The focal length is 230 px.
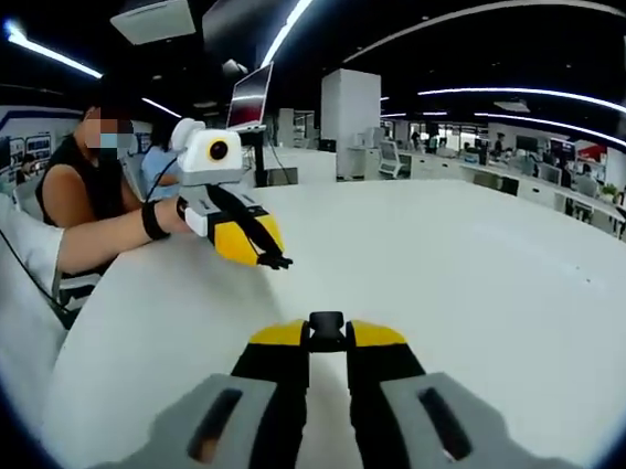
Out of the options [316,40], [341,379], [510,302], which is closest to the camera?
[341,379]

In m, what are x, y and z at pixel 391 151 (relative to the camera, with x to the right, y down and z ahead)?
(1.194, -1.269, 3.286)

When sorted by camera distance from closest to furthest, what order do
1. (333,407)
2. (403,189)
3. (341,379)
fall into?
(333,407) → (341,379) → (403,189)

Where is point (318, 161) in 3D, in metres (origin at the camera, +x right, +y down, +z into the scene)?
(0.048, -0.698, 2.168)

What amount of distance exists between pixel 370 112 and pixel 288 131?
83.36 inches

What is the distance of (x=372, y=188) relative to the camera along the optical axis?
2.232ft

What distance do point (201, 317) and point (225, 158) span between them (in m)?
0.18

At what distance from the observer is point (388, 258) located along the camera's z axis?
0.28 meters

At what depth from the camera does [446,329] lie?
0.523 feet

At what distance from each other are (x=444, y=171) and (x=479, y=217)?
2482mm

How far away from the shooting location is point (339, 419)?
102mm

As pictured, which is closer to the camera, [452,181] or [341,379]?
[341,379]

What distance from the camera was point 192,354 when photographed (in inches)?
5.63

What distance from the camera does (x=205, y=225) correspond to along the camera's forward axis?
0.689 feet

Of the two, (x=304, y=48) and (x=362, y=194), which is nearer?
(x=362, y=194)

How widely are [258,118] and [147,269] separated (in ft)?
2.04

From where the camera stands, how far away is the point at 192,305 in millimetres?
197

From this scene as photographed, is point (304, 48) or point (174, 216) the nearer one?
point (174, 216)

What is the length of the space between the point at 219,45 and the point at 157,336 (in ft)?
3.77

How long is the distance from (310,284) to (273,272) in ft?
0.16

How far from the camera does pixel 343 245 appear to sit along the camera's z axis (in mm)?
316

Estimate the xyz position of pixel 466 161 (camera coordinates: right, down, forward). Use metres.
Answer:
(2.152, -1.012, 2.661)

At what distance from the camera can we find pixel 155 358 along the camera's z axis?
5.16 inches
